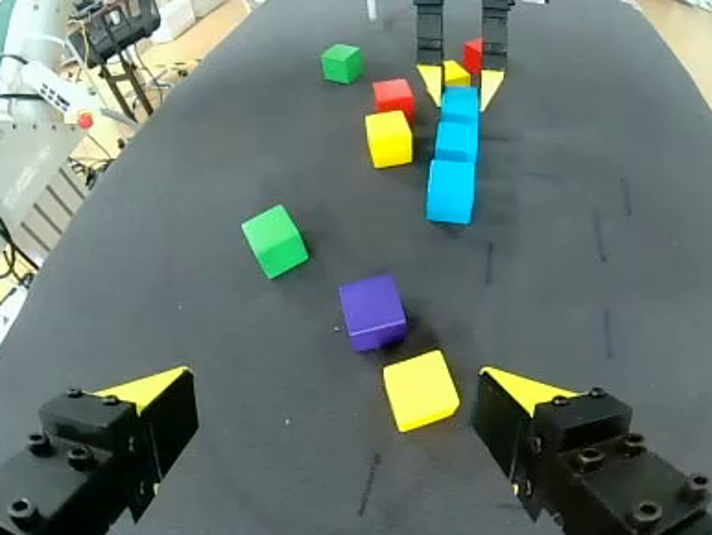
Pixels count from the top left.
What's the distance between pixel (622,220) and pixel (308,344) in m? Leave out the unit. 0.242
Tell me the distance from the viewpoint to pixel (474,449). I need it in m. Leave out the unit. 0.184
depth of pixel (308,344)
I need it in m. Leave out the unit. 0.228
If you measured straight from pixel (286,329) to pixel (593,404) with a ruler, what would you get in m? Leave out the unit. 0.189
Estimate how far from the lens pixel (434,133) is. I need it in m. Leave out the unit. 0.312
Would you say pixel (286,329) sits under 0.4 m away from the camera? Yes.
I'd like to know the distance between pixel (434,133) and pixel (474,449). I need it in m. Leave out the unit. 0.246
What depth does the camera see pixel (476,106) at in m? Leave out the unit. 0.279
